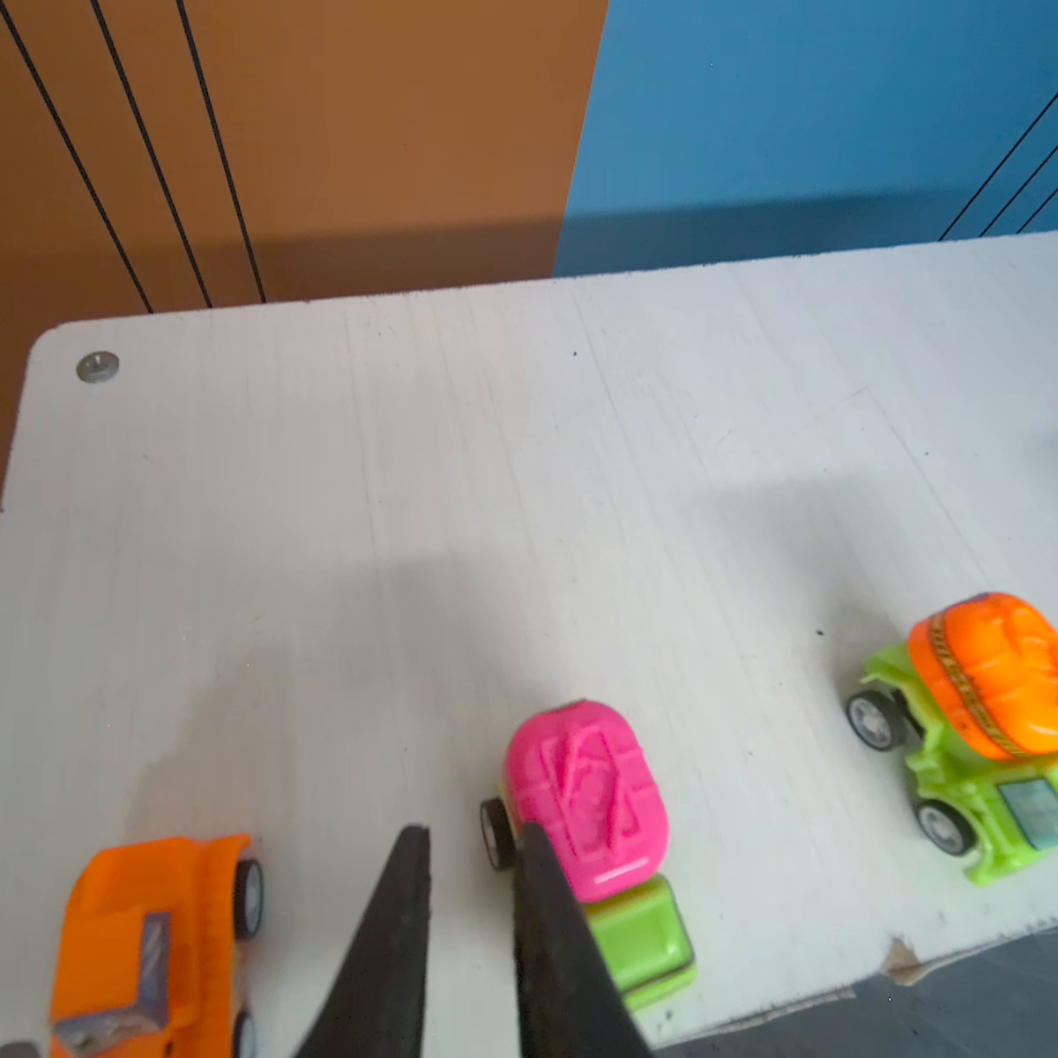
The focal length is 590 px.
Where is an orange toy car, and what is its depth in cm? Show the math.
Pixel: (150, 989)
Edge pixels: (61, 946), (237, 946)
Size in pixels = 237 - 61 = 176 px
Actual size ≈ 2.7 cm
Depth = focal length × actual size / size in pixels = 590 × 2.7 / 176 = 9.1 cm
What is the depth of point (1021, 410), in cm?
19.6
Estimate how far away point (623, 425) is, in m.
0.18
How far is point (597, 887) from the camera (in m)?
0.10
